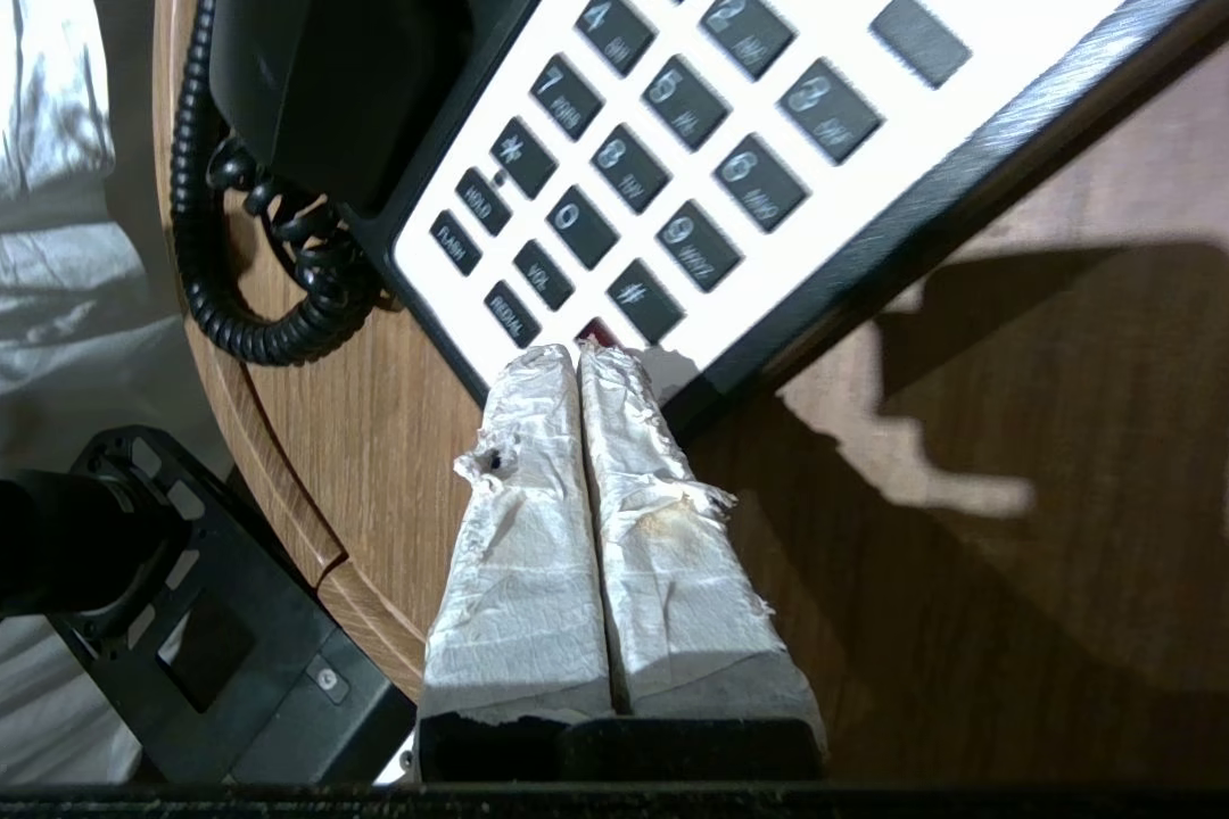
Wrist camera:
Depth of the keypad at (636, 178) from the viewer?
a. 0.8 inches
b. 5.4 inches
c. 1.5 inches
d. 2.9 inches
b
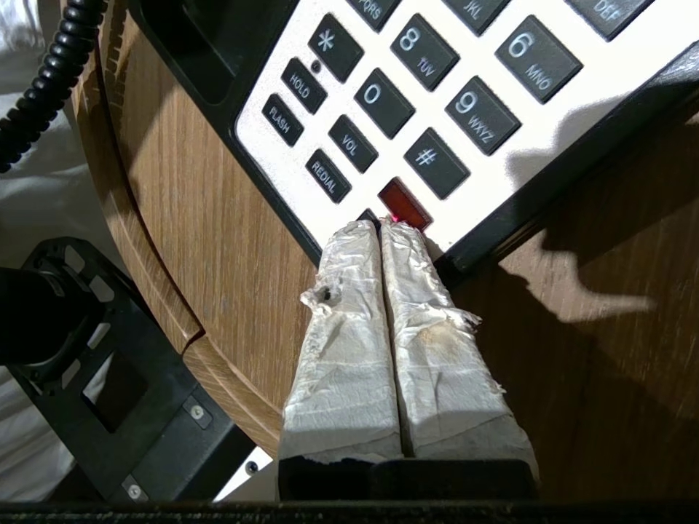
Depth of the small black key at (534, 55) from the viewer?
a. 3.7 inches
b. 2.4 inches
a
